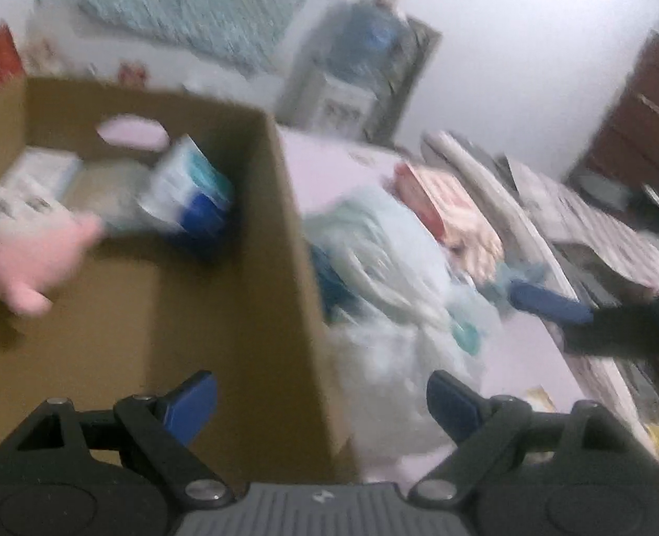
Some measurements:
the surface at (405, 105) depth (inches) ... 74.9
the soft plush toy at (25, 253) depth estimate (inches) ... 7.9
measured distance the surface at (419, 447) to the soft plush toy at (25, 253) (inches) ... 12.1
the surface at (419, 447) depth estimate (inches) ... 10.2
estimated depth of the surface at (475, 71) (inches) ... 76.1
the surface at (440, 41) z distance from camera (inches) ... 67.0
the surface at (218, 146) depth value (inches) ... 15.6
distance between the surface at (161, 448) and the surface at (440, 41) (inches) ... 83.2
